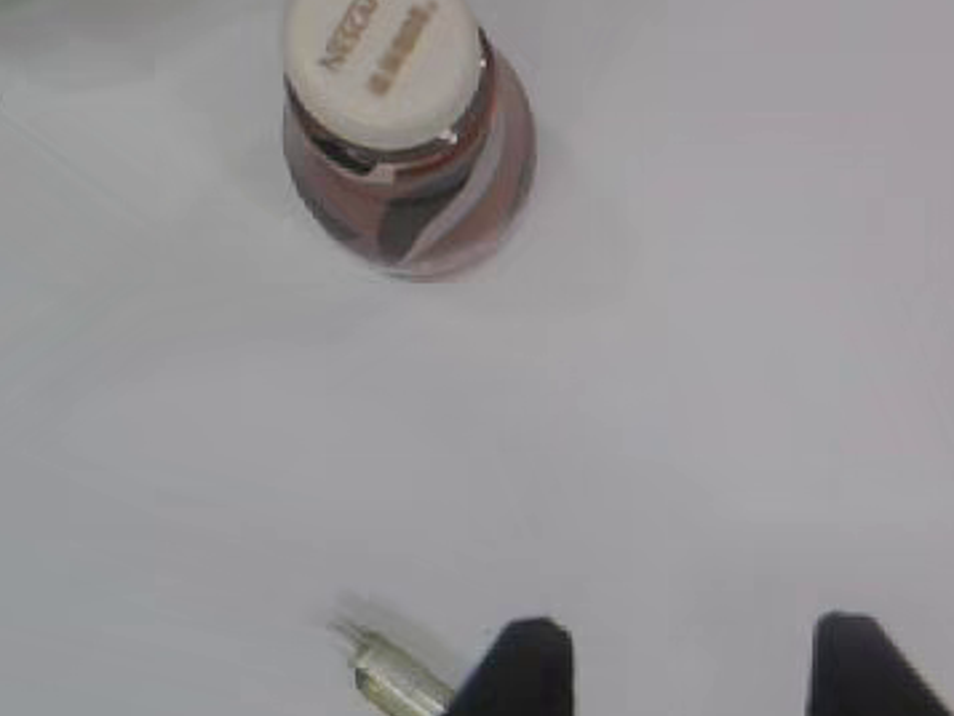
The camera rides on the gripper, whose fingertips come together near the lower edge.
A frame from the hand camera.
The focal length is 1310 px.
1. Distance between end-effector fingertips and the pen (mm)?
260 millimetres
